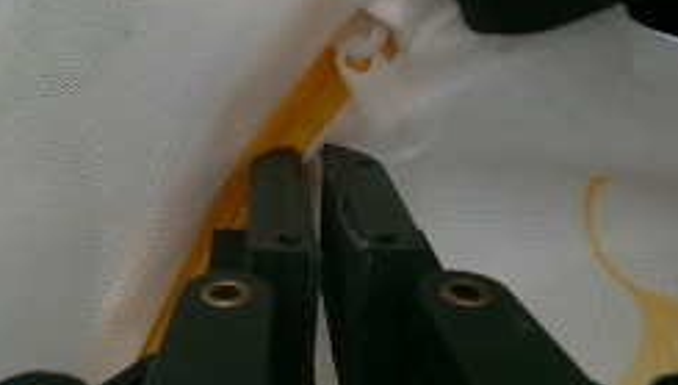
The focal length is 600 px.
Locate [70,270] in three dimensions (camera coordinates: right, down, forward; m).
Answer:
(-0.043, 0.013, 0.091)

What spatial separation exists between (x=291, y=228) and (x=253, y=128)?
27mm

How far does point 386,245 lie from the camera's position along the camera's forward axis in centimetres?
7.5

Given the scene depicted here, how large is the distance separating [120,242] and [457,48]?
0.07 metres

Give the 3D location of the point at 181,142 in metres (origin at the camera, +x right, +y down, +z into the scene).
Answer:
(-0.025, -0.008, 0.094)

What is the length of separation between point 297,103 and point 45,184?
0.144 ft

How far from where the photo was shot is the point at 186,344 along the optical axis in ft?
0.20

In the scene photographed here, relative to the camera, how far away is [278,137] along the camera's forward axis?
10.6cm

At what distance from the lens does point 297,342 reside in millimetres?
76

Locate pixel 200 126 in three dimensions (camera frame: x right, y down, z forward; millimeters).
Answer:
(-22, -11, 94)

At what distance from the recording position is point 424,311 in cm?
6.6

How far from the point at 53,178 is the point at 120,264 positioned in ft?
0.06

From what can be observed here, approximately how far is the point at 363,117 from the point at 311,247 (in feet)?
0.13

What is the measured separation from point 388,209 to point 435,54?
0.130 feet

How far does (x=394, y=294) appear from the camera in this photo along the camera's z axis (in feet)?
0.24

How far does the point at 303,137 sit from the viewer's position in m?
0.11

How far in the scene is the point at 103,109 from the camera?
92 millimetres

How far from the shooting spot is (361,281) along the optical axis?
0.07 m
